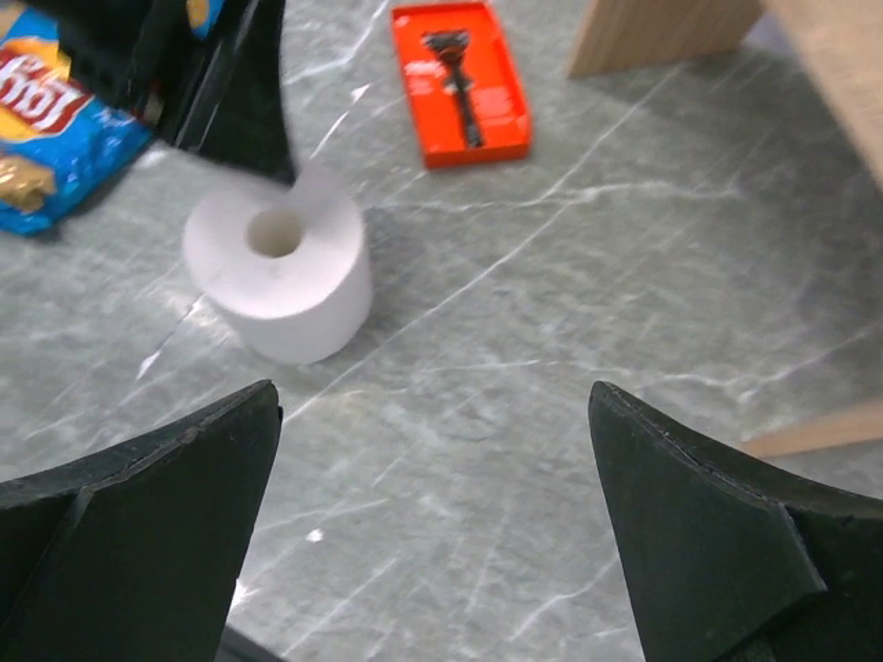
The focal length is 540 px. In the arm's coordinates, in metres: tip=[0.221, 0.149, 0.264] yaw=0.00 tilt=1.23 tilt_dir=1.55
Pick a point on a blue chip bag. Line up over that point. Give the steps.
Blue chip bag: pixel (65, 144)
Going straight down, the gripper lands at: (423, 477)
Offset right in the image: about -0.288 m
Offset up in the image: about 0.244 m
Image right, in the arm's axes = (cos(yaw), sin(yaw)) = (cos(0.00), sin(0.00)) = (1.000, 0.000)
Image up, in the arm's axes = (-sin(yaw), cos(yaw)) = (0.000, 1.000)
Move = offset right * image right + offset up * image up = -0.288 * (1.000, 0.000) + 0.244 * (0.000, 1.000) = (-0.288, 0.244) m
Goal = tip + move = (0.221, 0.149) + (-0.288, 0.244) = (-0.067, 0.393) m
Length of the move = sqrt((-0.288)^2 + 0.244^2) = 0.377 m
Lined up already (within 0.02 m)? 0.377 >= 0.02, so no
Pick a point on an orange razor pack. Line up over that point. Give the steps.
Orange razor pack: pixel (471, 113)
Going straight down, the gripper lands at: (423, 477)
Offset right in the image: about 0.034 m
Offset up in the image: about 0.317 m
Image right, in the arm's axes = (cos(yaw), sin(yaw)) = (cos(0.00), sin(0.00)) = (1.000, 0.000)
Image up, in the arm's axes = (-sin(yaw), cos(yaw)) = (0.000, 1.000)
Move = offset right * image right + offset up * image up = 0.034 * (1.000, 0.000) + 0.317 * (0.000, 1.000) = (0.034, 0.317) m
Goal = tip + move = (0.221, 0.149) + (0.034, 0.317) = (0.255, 0.466) m
Length of the move = sqrt(0.034^2 + 0.317^2) = 0.319 m
Lined up already (within 0.02 m)? 0.319 >= 0.02, so no
